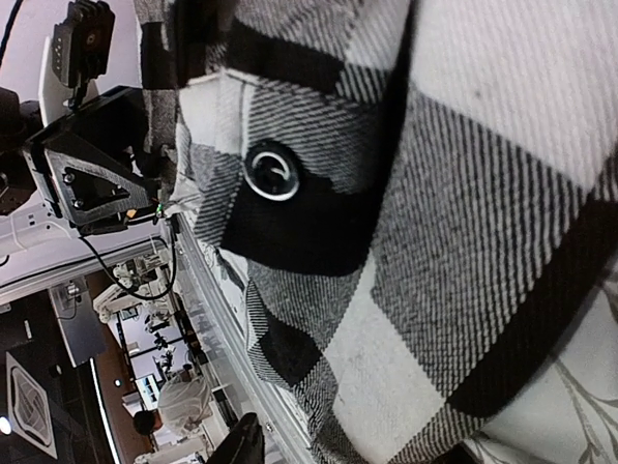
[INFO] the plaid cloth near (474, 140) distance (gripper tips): 3.4in
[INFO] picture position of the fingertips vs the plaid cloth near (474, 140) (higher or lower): lower
